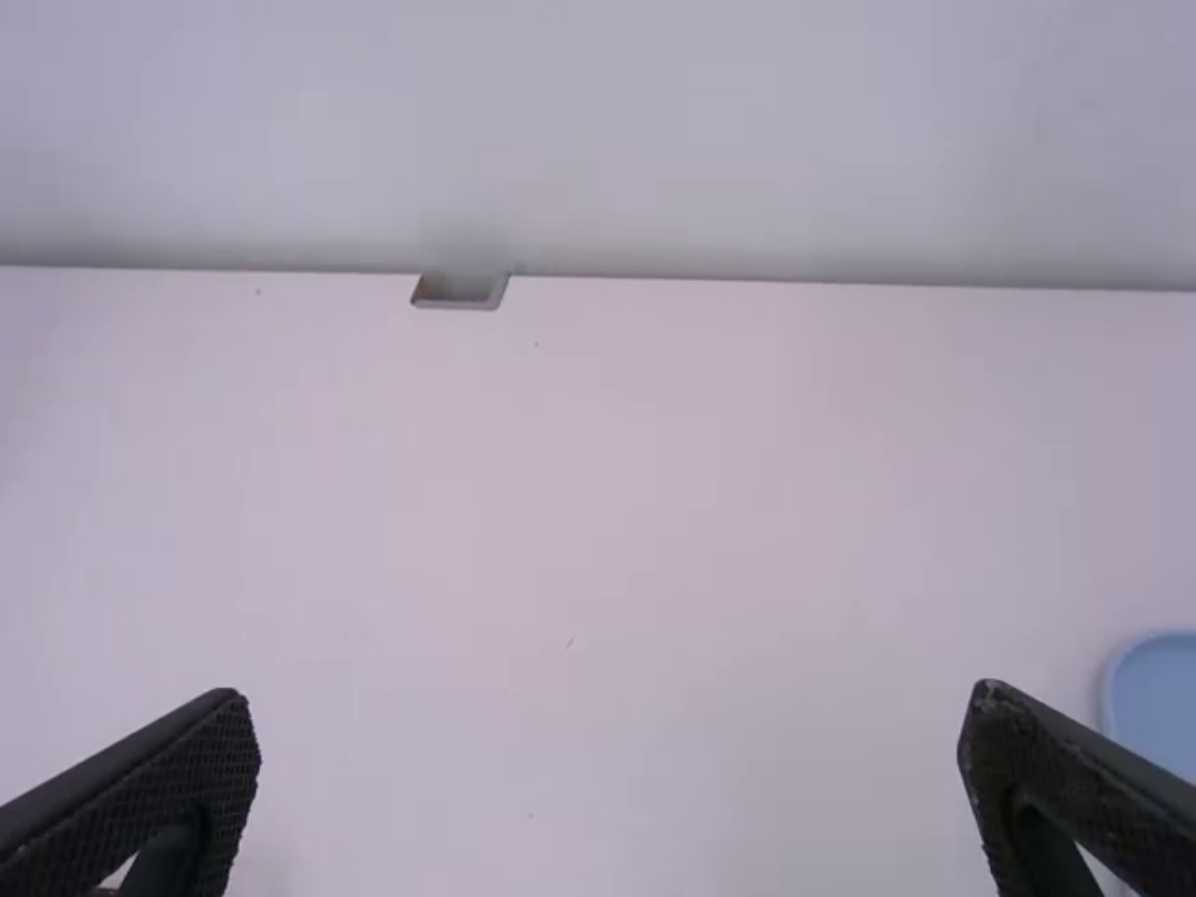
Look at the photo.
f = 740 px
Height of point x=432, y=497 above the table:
0.0 centimetres
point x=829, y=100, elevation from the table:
10.3 centimetres
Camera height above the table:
33.2 centimetres
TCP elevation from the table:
23.4 centimetres
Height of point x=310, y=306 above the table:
0.0 centimetres
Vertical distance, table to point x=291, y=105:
11.2 centimetres
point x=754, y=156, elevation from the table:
7.1 centimetres
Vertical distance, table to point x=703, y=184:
5.3 centimetres
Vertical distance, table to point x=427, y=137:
8.7 centimetres
